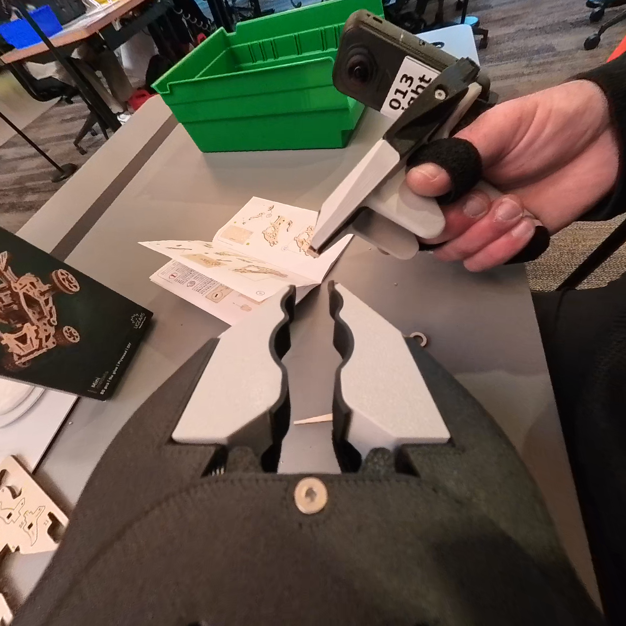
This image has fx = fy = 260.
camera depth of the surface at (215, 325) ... 0.265 meters
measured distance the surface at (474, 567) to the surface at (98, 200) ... 0.627 meters
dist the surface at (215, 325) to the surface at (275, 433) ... 0.212 meters
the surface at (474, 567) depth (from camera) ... 0.041 meters
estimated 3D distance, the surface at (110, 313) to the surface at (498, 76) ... 2.404 meters
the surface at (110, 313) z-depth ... 0.245 meters
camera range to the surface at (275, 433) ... 0.073 meters
